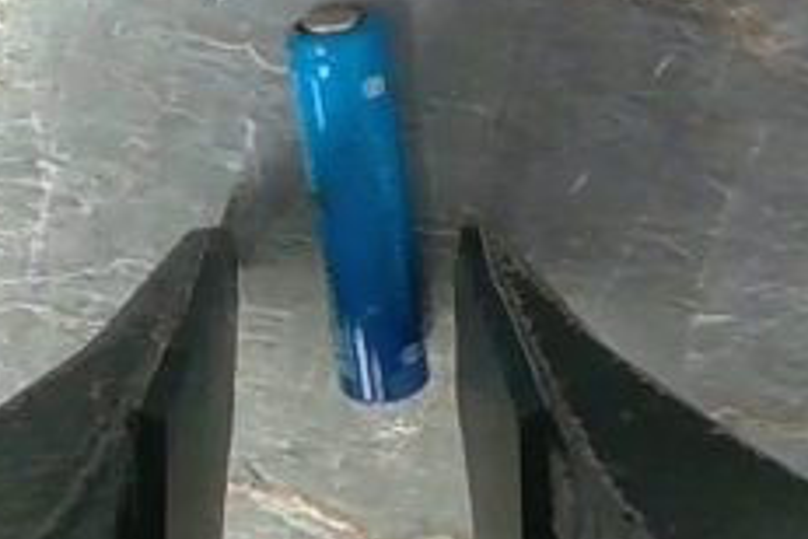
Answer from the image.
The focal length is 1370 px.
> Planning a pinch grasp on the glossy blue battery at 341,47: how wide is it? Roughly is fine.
roughly 1 cm
